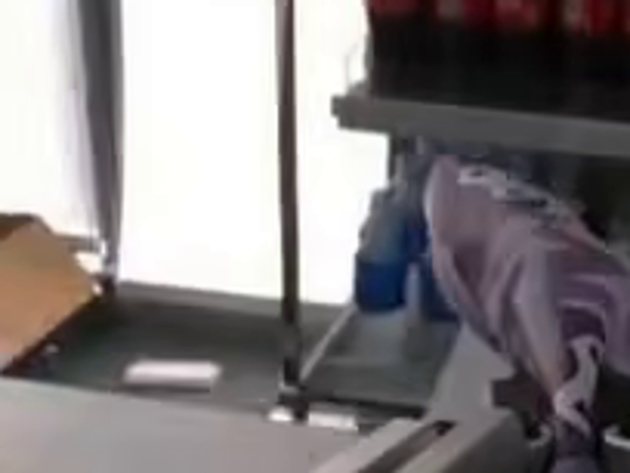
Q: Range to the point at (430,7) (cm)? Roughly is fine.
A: Somewhere near 112 centimetres.
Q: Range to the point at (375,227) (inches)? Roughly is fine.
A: Its depth is about 50 inches.
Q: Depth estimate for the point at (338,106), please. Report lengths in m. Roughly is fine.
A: Close to 1.18 metres.
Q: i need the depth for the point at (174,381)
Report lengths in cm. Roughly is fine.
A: The camera is 203 centimetres from the point at (174,381).
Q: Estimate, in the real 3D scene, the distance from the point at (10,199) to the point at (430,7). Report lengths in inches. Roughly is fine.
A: ~55 inches
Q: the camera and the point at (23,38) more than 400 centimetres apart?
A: no
